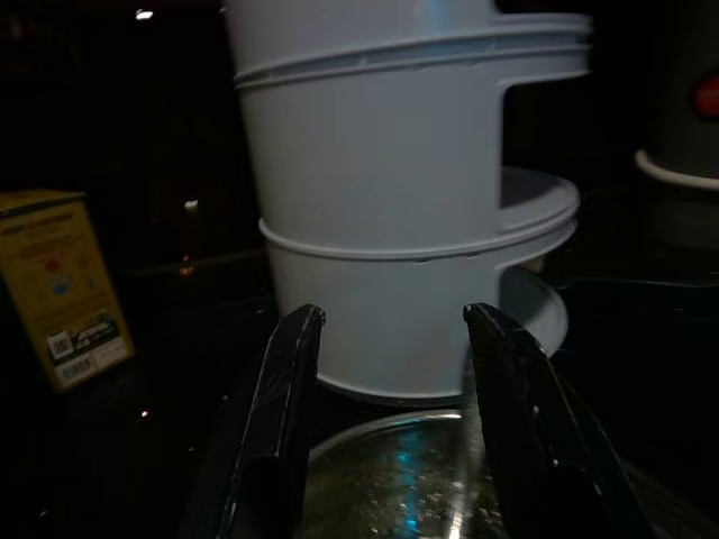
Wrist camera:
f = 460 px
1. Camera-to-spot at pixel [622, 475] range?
About 6.4cm from the camera.
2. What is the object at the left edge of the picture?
A yellow box
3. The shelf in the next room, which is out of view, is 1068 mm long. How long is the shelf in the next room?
The shelf in the next room is 1068 mm long.
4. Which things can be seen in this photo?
A stack of white containers, a yellow box with a barcode, a shiny rounded object, a dark object with a red spot and two black gripper fingers are in view.
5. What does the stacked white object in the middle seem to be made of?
White plastic
